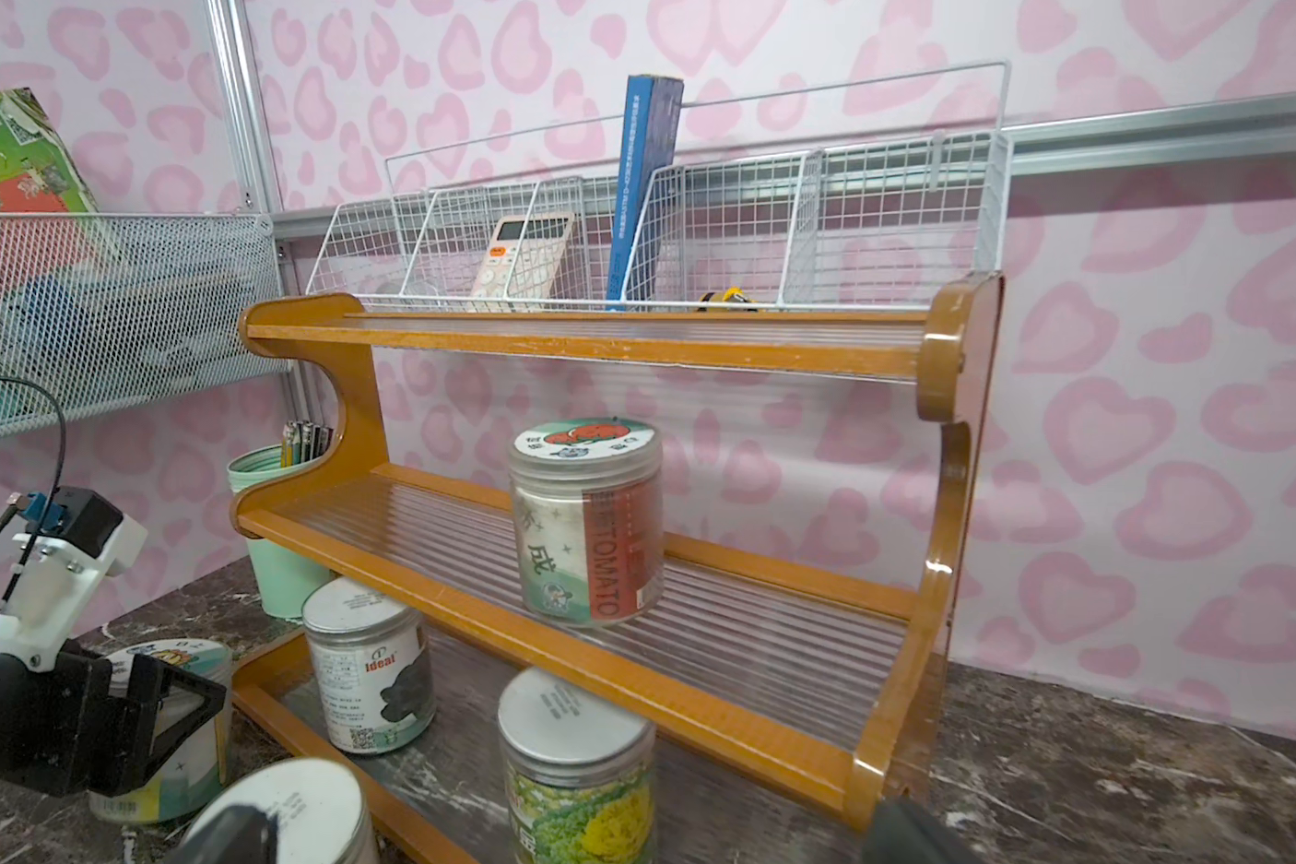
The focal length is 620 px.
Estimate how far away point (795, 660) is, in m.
0.29
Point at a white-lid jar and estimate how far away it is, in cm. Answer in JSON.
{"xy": [588, 498], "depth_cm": 30.3}
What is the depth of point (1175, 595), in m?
0.47
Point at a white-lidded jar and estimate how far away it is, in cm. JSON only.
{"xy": [576, 744], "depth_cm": 30.8}
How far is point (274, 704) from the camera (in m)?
0.51
